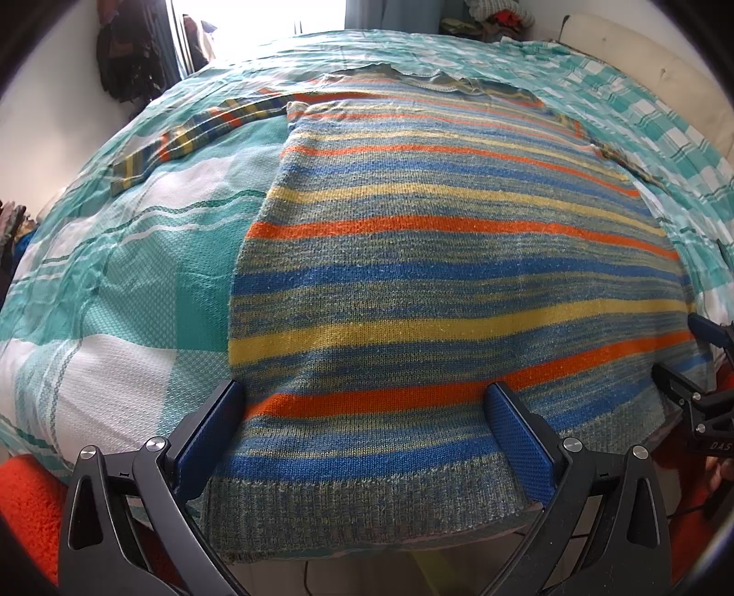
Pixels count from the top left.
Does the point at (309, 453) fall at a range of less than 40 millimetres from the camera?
nope

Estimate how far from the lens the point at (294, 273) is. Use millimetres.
118 millimetres

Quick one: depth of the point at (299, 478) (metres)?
0.080 metres

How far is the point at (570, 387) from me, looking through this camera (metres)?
0.096 metres

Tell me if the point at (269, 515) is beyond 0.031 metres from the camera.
yep

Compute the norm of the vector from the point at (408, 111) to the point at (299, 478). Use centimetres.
29.8 centimetres

